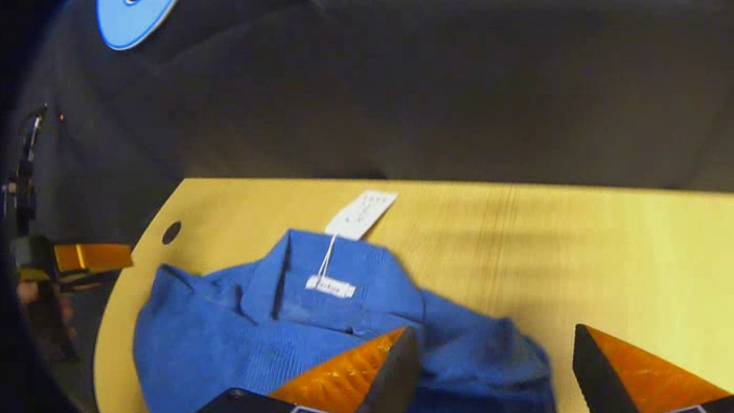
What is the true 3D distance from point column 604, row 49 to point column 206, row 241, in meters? My estimate is 0.574 m.
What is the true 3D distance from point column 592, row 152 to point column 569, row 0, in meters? My estimate is 0.170 m.
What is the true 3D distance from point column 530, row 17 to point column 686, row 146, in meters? My estimate is 0.202 m.
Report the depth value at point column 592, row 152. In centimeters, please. About 26.1 cm.
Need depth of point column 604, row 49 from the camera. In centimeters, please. Approximately 17.9 cm.
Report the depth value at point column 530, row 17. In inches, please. Roughly 7.5 in from the viewpoint.
